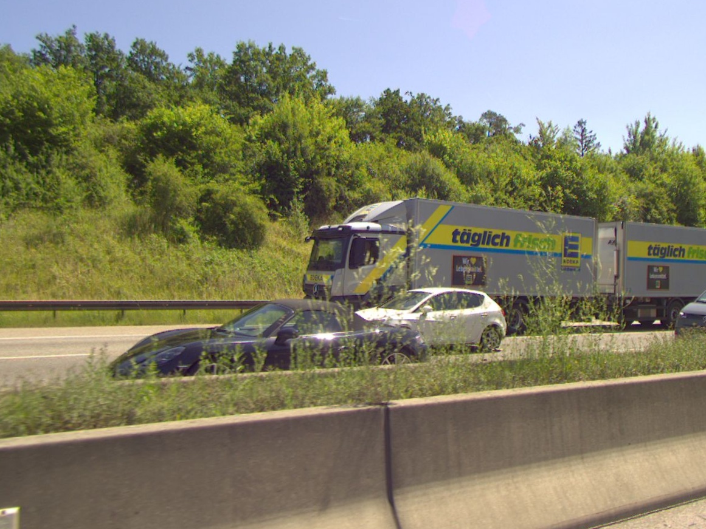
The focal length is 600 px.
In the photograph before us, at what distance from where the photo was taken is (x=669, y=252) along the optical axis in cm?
2232

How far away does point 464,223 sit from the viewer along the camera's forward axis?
1747 centimetres

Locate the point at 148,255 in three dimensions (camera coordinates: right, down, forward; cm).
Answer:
(-844, -32, 2490)

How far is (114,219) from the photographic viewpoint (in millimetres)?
26810

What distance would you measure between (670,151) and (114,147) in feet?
168

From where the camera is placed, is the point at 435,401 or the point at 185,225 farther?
the point at 185,225

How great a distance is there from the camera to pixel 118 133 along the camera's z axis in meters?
32.1

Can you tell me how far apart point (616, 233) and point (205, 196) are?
18.4 meters

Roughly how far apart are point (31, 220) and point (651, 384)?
25.6m

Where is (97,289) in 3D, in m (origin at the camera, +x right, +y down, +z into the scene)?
(-9.45, 0.90, 22.37)

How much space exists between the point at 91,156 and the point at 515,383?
28.3m

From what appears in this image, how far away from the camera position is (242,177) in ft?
96.8

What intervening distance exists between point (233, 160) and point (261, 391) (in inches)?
1142

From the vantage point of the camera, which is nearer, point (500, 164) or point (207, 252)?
point (207, 252)

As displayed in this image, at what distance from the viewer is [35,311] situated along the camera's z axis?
60.4 ft

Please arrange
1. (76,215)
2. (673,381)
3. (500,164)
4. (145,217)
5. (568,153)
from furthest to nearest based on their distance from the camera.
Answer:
(568,153) → (500,164) → (145,217) → (76,215) → (673,381)

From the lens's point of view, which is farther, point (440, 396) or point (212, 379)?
point (212, 379)

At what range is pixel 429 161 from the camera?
38.9m

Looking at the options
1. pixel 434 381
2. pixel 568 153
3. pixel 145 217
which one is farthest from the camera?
pixel 568 153

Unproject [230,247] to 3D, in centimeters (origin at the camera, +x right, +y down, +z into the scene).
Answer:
(-558, -73, 2739)

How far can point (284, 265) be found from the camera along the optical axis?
89.8 feet

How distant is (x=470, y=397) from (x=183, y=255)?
2369cm

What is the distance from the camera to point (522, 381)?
428cm
